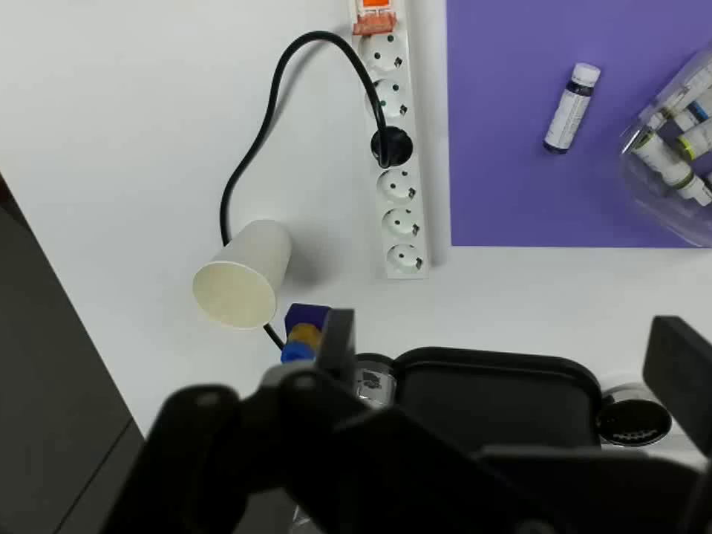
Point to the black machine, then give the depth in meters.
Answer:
(496, 394), 0.652 meters

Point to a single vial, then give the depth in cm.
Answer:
(569, 112), 47.1 cm

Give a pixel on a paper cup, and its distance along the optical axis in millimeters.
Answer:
(243,275), 553 millimeters

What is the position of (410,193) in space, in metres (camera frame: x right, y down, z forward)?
(0.054, -0.073, 0.542)

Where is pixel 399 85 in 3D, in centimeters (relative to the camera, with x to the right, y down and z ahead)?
(4.0, -16.3, 48.9)

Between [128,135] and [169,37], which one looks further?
[128,135]

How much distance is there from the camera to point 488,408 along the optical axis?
0.637 m

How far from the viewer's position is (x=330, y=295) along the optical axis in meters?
0.678

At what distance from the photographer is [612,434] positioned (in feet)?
2.219

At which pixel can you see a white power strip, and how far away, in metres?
(399, 200), 0.547 metres

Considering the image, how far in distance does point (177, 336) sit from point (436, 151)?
0.451 m

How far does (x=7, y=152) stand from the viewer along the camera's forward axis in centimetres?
64.6

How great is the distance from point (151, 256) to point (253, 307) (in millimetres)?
196

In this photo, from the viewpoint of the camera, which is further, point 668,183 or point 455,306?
point 455,306

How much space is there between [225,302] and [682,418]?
0.494 metres

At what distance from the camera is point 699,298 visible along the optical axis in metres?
0.580

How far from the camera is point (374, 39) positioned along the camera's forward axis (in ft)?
1.556

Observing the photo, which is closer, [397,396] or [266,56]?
[266,56]

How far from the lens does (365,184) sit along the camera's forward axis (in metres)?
0.580

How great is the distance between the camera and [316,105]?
21.34 inches

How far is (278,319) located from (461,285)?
0.245 metres
